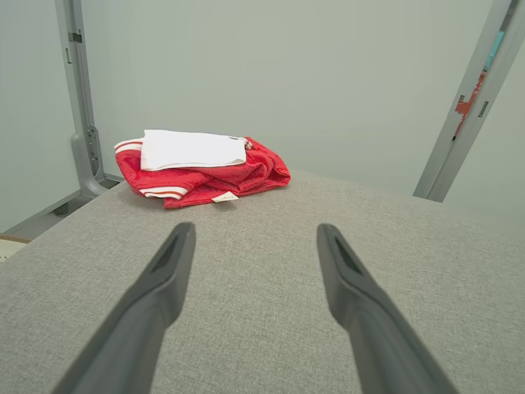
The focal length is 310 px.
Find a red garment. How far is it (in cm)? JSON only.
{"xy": [186, 186], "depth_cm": 37.0}
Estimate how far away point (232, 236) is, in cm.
33.1
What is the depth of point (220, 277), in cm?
28.0
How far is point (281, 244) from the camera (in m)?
0.326
